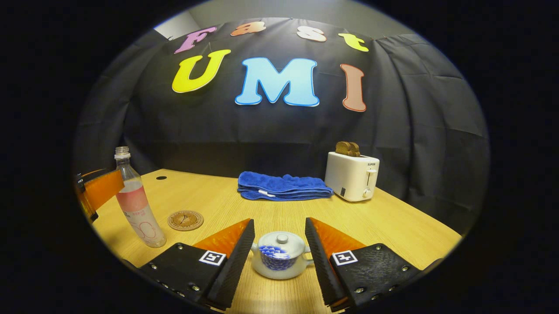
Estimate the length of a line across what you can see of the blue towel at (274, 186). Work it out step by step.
Physical size ≈ 32.7 cm
Edges: (238, 185), (331, 189)
Size in pixels = √((331 - 238)² + (189 - 185)²) = 93 px
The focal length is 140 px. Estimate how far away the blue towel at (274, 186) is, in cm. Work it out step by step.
Depth = focal length · physical size / size in pixels = 140 · 32.7 / 93 = 49.2 cm
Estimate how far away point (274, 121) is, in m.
0.584
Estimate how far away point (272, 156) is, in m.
0.611
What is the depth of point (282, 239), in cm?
12.7
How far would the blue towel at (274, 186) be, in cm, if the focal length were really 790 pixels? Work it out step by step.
Depth = focal length · physical size / size in pixels = 790 · 32.7 / 93 = 277.8 cm
